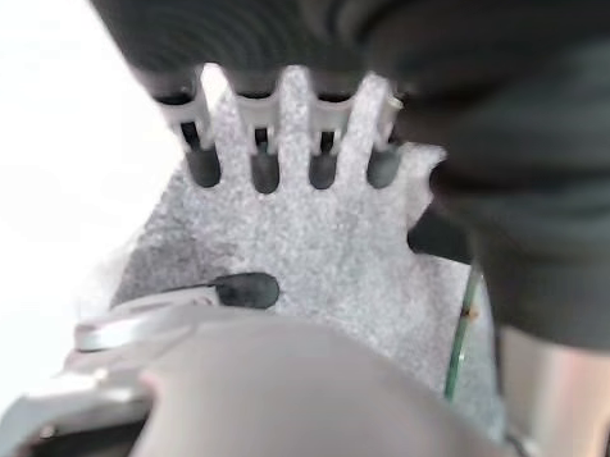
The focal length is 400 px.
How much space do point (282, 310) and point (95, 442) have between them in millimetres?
559

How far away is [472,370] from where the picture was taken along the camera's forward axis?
2.180 feet

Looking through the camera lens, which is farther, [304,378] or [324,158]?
[324,158]

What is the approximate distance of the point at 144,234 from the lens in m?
0.614

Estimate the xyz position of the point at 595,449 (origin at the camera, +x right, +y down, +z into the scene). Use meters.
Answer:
(0.063, 0.048, 0.084)

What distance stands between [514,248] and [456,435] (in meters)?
0.072

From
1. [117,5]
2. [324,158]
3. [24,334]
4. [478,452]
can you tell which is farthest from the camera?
[24,334]

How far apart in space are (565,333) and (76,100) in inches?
28.72

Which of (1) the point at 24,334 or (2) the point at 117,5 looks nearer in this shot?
(2) the point at 117,5

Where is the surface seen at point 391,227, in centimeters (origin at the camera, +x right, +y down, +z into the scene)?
(14.5, -0.2, 68.3)

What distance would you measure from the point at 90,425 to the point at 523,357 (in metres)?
0.090

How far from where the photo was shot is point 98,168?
62.9cm

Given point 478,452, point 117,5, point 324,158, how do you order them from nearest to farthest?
point 117,5
point 478,452
point 324,158

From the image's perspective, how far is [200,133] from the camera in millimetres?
164

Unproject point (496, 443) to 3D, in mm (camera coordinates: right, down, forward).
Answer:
(53, 59, 106)

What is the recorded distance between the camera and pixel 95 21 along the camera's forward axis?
670 millimetres

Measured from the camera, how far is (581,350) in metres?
0.070

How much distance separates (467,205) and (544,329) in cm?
2.9

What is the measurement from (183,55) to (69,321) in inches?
24.15

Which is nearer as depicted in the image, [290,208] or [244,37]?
[244,37]

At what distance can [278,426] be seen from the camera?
0.341ft

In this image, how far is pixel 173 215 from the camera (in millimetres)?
627

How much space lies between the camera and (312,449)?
0.095m
